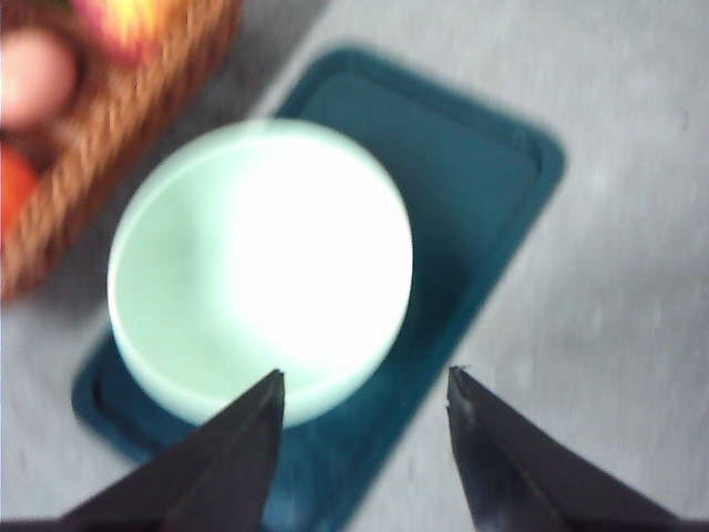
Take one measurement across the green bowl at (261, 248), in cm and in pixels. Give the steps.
Actual span: about 13.0 cm
Edge pixels: (109, 268), (410, 275)
Span in the image = sqrt((410 - 109)^2 + (275 - 268)^2) = 301 px
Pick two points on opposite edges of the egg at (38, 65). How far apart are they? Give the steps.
Actual span: about 6.0 cm
Edge pixels: (38, 28), (38, 124)
Span in the image = 124 - 28 = 96 px
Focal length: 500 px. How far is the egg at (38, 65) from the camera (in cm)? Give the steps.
Distance from the camera = focal length * actual span / span in the image = 500 * 6.0 / 96 = 31.2 cm
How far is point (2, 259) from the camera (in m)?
0.232
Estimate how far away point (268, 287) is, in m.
0.267
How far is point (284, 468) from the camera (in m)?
0.249
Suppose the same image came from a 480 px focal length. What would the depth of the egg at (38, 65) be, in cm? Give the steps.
Distance from the camera = focal length * actual span / span in the image = 480 * 6.0 / 96 = 30.0 cm
